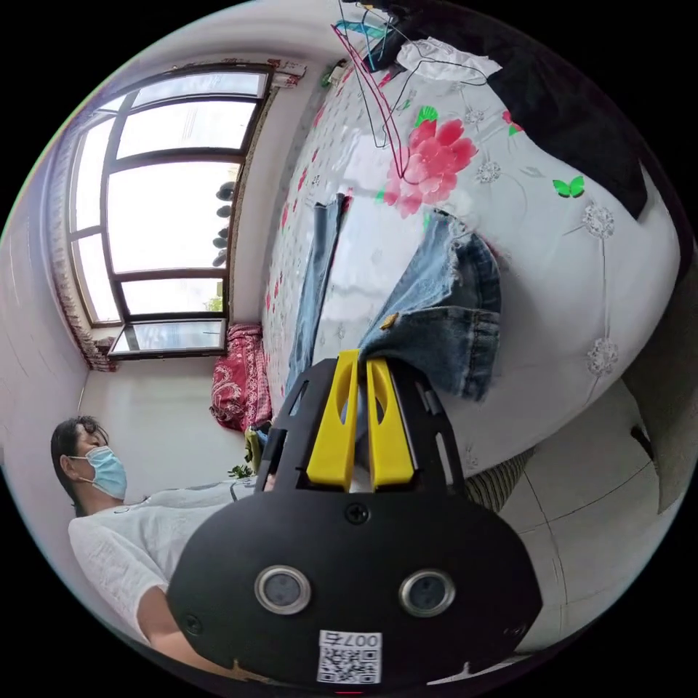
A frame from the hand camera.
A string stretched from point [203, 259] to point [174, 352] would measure 97 centimeters.
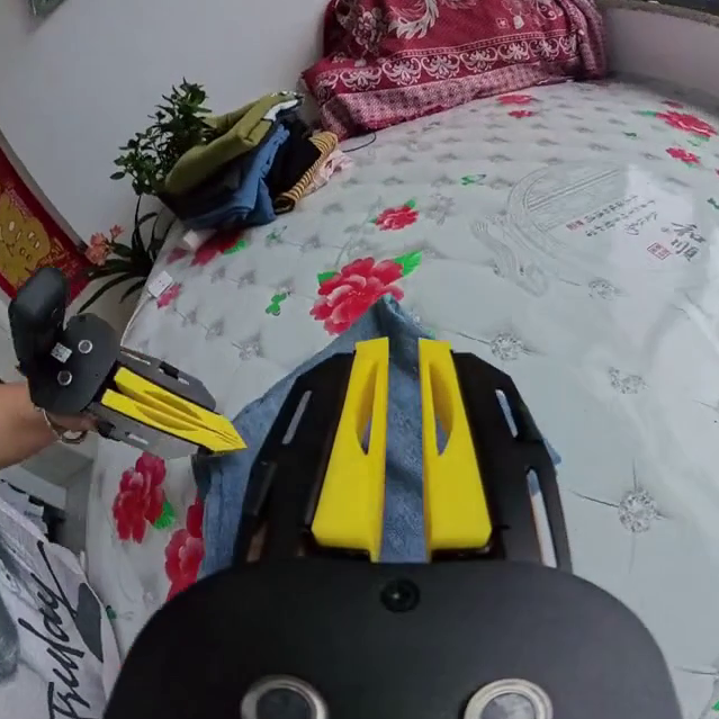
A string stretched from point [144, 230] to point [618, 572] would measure 168 centimeters.
